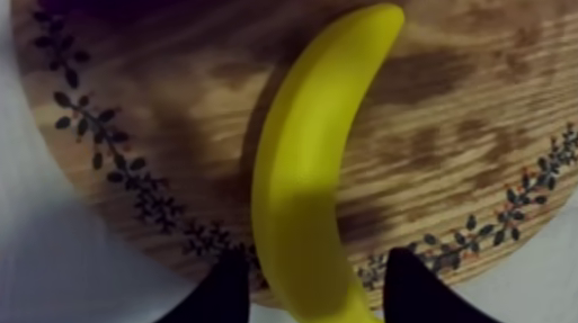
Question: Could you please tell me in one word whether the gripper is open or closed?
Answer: Open

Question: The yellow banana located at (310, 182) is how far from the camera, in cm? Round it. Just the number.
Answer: 16

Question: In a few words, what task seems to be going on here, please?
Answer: Picking up or placing a banana

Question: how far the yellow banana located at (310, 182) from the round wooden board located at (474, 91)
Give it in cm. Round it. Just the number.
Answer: 11

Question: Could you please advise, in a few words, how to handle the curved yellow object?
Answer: Grip it gently around its middle

